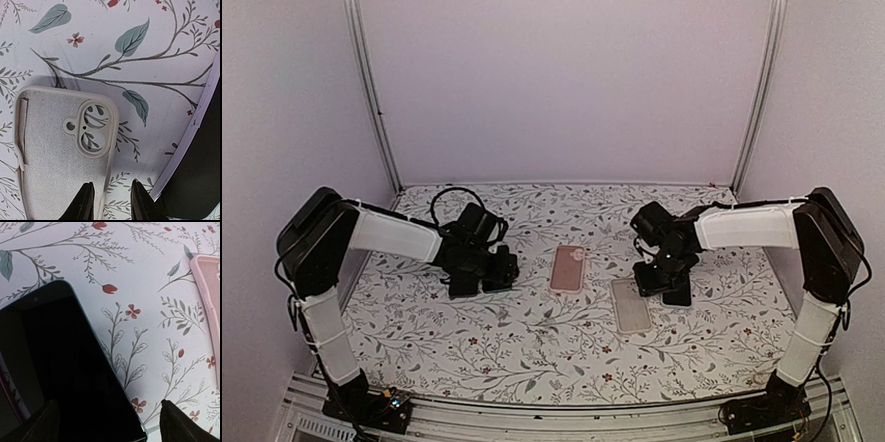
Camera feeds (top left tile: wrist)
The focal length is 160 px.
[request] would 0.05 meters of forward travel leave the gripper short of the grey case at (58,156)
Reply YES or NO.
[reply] NO
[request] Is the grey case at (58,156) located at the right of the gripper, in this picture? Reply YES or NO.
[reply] NO
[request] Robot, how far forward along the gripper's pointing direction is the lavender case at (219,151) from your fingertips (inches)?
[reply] 0.4 inches
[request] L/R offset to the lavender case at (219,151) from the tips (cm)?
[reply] 8.1 centimeters to the right
